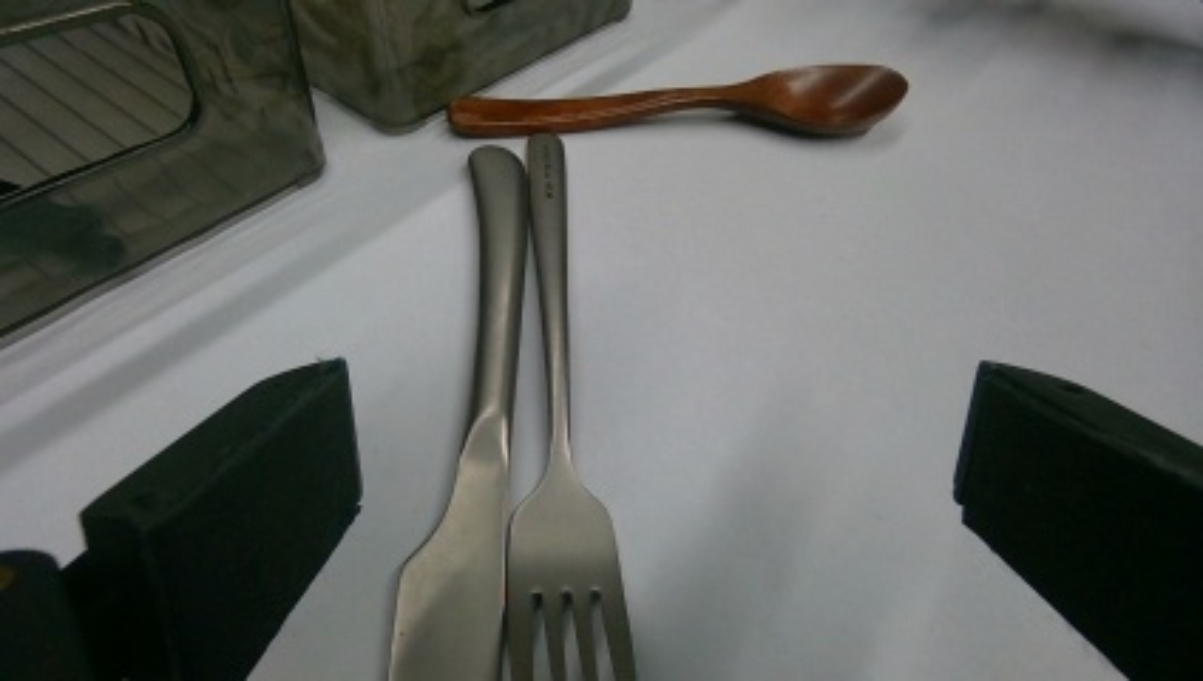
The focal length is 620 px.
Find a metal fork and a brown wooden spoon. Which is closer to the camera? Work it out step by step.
Metal fork: at (566, 574), depth ≈ 12.7 cm
Brown wooden spoon: at (832, 97), depth ≈ 23.9 cm
Depths: 12.7 < 23.9
Closer: metal fork
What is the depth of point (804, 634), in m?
0.13
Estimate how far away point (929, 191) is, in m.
0.24
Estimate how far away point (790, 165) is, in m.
0.23
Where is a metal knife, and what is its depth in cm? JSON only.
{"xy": [452, 574], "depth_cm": 12.5}
